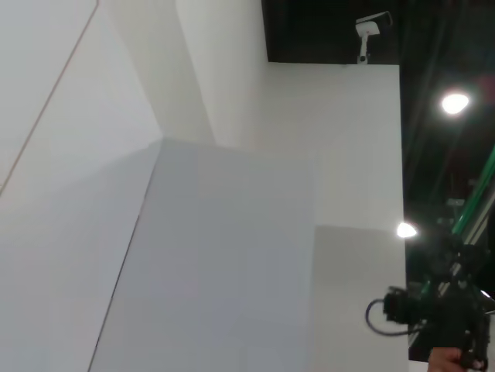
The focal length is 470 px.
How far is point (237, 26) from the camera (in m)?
2.01
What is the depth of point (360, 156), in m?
2.34
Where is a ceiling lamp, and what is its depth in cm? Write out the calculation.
Position in the image: (455, 101)
Opposite edges: (447, 94), (463, 110)
Size in pixels = √((463 − 447)² + (110 − 94)²) = 23 px
Actual size ≈ 17.6 cm
Distance from the camera = focal length × actual size / size in pixels = 470 × 17.6 / 23 = 359.7 cm
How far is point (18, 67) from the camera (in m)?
0.64
